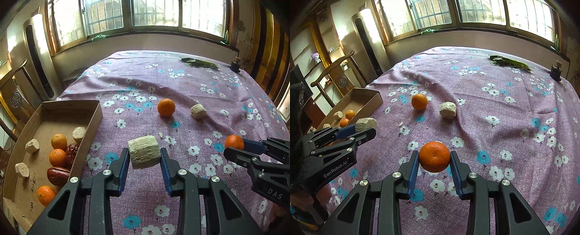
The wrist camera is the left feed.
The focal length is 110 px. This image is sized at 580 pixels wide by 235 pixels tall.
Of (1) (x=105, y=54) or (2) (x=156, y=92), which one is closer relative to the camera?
(2) (x=156, y=92)

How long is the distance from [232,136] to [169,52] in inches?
24.30

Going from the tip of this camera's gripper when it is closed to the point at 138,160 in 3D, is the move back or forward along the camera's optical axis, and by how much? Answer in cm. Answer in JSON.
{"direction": "back", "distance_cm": 2.7}

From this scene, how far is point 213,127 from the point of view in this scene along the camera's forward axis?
0.20 m

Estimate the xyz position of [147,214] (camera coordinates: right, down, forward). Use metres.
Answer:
(0.003, 0.123, 0.110)

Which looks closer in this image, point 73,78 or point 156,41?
point 156,41

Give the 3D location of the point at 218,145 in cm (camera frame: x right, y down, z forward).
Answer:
(13.8, 4.4, 17.3)

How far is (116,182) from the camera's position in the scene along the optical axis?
2.81 inches

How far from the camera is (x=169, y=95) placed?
0.861 feet

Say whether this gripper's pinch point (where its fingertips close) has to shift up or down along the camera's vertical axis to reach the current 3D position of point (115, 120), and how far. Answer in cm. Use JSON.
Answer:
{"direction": "up", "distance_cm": 3.7}

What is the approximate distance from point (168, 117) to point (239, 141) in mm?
144

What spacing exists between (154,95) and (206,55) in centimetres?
120.4

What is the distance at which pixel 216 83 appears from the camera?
323 millimetres

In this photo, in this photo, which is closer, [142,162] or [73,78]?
[142,162]

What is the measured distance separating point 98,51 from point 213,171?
158.7 centimetres

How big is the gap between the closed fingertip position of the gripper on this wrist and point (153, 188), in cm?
6.0

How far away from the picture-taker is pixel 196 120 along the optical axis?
212 millimetres

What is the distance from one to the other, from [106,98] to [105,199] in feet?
0.85

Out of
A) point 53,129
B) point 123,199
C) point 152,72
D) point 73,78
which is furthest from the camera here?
point 73,78

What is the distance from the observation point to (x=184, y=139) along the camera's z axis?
0.604ft

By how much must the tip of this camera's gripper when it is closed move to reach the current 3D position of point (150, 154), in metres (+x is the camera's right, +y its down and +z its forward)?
(0.005, -0.003, -0.025)

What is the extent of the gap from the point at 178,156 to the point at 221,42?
145.2 cm

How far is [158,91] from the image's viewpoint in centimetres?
27.3

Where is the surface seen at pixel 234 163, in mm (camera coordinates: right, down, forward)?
(161, 74, 142)

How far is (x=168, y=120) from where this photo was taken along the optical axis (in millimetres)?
217

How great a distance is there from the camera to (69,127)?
203mm

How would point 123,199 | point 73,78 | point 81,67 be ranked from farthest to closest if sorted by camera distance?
1. point 81,67
2. point 73,78
3. point 123,199
